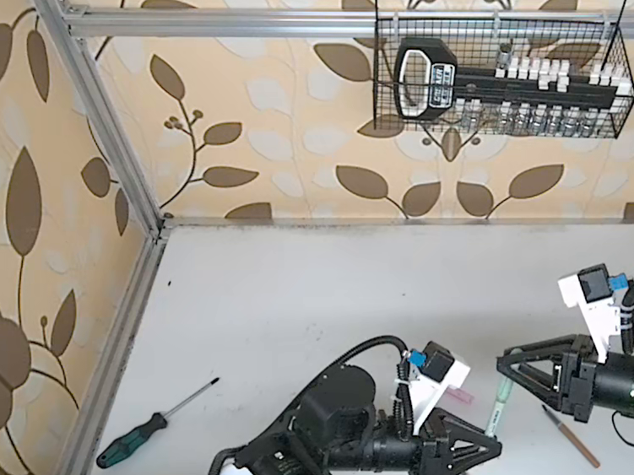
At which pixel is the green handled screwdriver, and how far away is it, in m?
(138, 437), 0.920 m
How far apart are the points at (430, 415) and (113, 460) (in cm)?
53.7
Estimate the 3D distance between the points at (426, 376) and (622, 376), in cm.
19.2
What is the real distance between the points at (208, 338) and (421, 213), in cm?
47.6
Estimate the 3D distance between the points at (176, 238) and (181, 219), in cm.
6.4
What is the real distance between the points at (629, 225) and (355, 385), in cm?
81.9
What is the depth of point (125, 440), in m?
0.916
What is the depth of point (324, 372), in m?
0.597
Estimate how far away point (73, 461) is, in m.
0.976
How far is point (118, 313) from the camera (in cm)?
115.2
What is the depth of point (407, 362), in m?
0.642
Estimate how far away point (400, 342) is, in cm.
68.0
